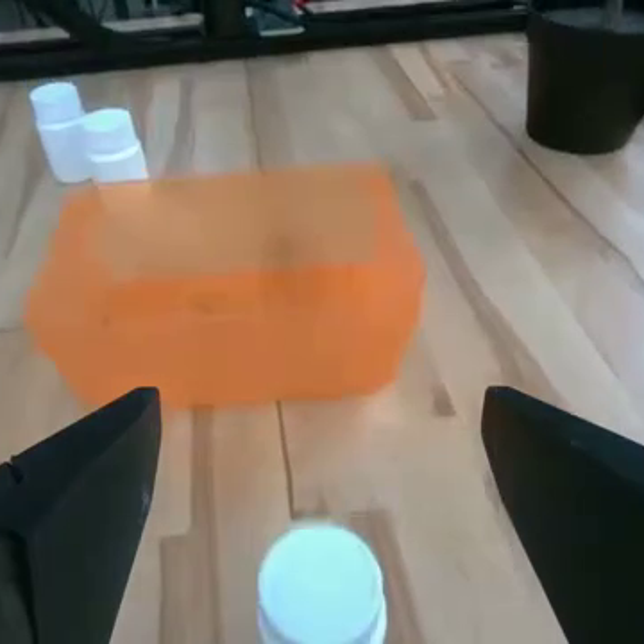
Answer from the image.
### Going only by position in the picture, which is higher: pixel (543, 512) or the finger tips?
The finger tips.

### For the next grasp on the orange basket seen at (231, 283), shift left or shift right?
Left.

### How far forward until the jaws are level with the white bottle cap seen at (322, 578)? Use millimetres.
34 millimetres.

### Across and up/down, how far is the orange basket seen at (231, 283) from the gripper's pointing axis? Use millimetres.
43 millimetres to the left, then 53 millimetres down.

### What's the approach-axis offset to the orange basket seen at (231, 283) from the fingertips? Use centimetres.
26.3 centimetres.

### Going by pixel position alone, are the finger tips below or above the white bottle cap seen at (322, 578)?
Above.

